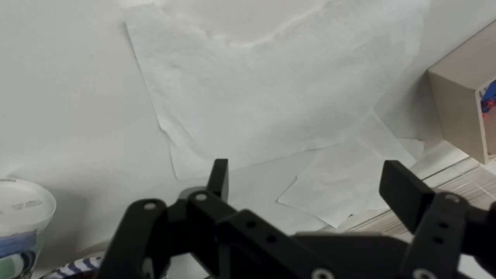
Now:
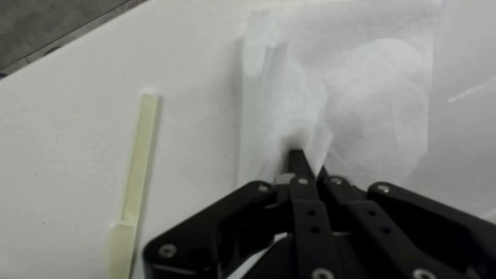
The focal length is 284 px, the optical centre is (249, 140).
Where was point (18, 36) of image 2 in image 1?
out of view
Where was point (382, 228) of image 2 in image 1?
on the gripper
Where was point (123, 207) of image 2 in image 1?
out of view
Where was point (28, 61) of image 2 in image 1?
out of view
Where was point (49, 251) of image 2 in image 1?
out of view
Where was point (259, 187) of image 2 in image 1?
on the gripper
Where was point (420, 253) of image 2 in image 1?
on the gripper
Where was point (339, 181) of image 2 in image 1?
on the gripper
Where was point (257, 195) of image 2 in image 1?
on the gripper
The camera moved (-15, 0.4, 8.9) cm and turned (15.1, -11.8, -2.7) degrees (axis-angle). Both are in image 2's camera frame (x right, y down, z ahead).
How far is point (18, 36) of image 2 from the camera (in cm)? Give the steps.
In image 1: out of view, so can't triangulate
Depth ≈ 90.8 cm
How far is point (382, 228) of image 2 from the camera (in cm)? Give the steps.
In image 1: it moves with the camera, so can't triangulate
Depth ≈ 8.9 cm
